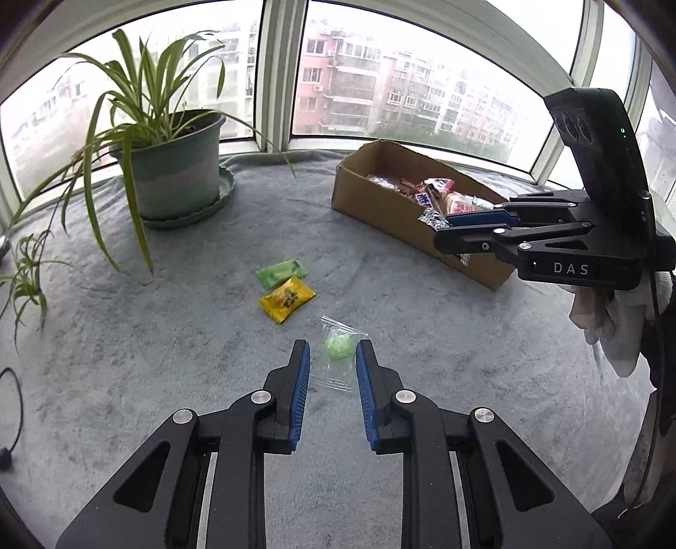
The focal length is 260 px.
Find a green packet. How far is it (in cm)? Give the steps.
Pixel: (281, 272)
Edge pixels: (259, 282), (302, 265)
Size in pixels = sqrt((302 - 259)^2 + (282 - 265)^2) = 46 px
Physical size ≈ 4.7 cm
Depth = focal length * physical size / size in pixels = 260 * 4.7 / 46 = 26.6 cm
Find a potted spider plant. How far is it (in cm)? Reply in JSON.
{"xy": [173, 169], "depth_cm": 22.0}
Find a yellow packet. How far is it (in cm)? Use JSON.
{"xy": [287, 299], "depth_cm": 22.9}
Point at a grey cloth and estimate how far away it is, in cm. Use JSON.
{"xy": [168, 358], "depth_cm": 18.1}
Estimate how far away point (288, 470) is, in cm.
14.6
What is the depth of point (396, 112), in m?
0.454
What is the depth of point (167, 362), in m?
0.178
